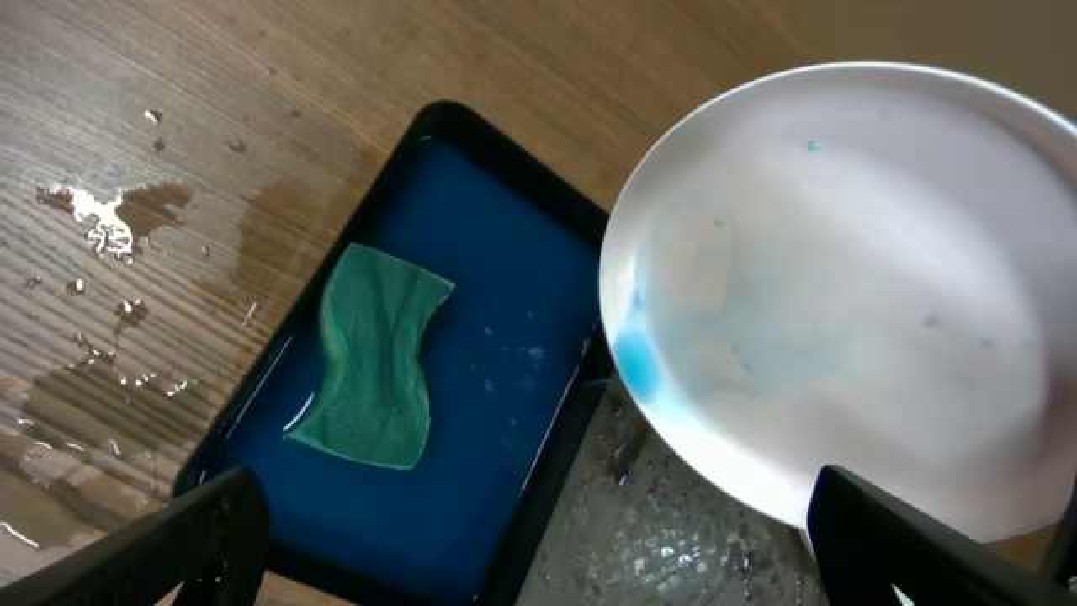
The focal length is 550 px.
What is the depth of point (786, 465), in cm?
23.6
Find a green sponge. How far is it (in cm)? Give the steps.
Location: (371, 357)
Opposite edges: (348, 458), (405, 261)
Span in pixels = sqrt((405 - 348)^2 + (458 - 261)^2) = 205 px
True span: about 11.2 cm
Distance = focal length * true span / span in pixels = 550 * 11.2 / 205 = 30.0 cm
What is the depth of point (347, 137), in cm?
33.6
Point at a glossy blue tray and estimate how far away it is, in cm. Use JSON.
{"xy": [488, 236], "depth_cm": 36.8}
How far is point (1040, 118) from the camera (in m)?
0.150
